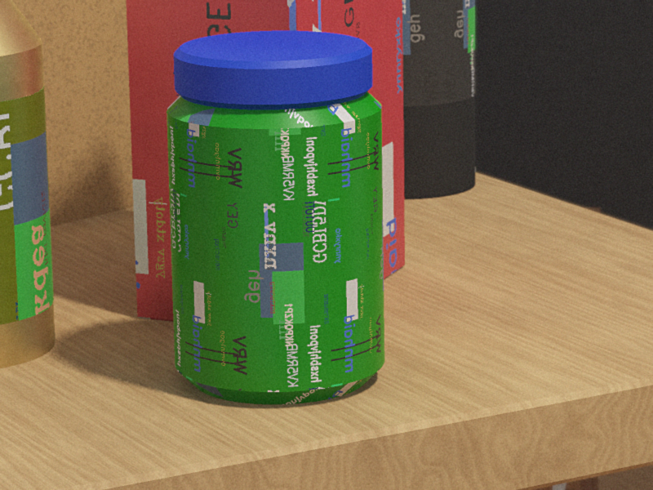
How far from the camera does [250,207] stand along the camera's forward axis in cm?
79.6

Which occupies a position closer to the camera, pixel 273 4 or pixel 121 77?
pixel 273 4

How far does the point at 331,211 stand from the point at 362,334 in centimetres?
4.4

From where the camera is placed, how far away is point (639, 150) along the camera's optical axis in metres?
3.566

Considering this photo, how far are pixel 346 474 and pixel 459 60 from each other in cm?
34.2

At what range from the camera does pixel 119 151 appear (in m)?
1.080

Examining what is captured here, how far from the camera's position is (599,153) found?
3.577 metres

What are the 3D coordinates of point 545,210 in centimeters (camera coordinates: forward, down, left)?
(107.2, -1.4, -9.1)

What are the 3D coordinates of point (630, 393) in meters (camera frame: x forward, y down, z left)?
(0.833, 0.048, -0.098)

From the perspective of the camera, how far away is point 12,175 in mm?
851

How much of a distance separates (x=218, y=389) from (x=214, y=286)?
0.034 meters

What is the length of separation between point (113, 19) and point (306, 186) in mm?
293

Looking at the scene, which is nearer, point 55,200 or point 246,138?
point 246,138

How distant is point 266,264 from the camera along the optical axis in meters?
0.799

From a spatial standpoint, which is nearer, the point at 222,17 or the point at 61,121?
the point at 222,17

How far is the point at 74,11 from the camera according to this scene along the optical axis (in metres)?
1.050

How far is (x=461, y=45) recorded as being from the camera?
42.95 inches
